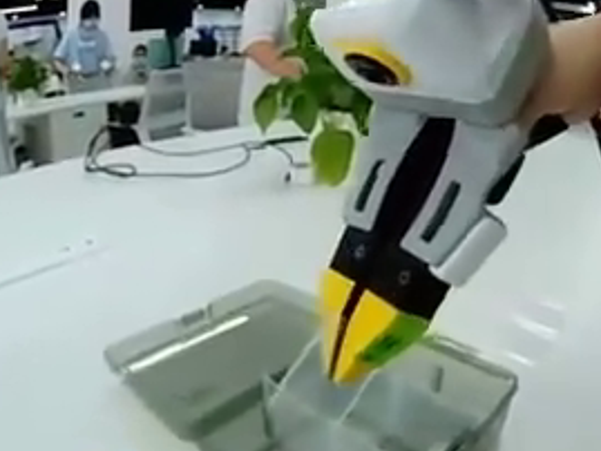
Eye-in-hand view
- Compute the depth of the spot at [403, 385] in camera coordinates.
(A) 0.247 m (B) 0.499 m (C) 0.122 m
- A
- How far into the scene is the spot at [217, 313], counting from the camera?
(A) 0.223 m (B) 0.364 m
- B
- Give me the depth of the spot at [121, 88].
(A) 2.909 m (B) 1.729 m
- A
- Looking at this photo, what's the depth of the spot at [570, 70]?
(A) 0.344 m (B) 0.169 m
- B
- How far from the camera would you say the spot at [211, 434] is?
(A) 0.429 m (B) 1.402 m (C) 0.776 m (D) 0.238 m
- D
- Which is the closer of the two, the spot at [168, 36] or the spot at [226, 77]?
(A) the spot at [226, 77] (B) the spot at [168, 36]
- A
- Between the spot at [570, 70] and the spot at [217, 313], how far is it?
(A) 0.298 m (B) 2.419 m (C) 0.599 m (D) 1.204 m
- A
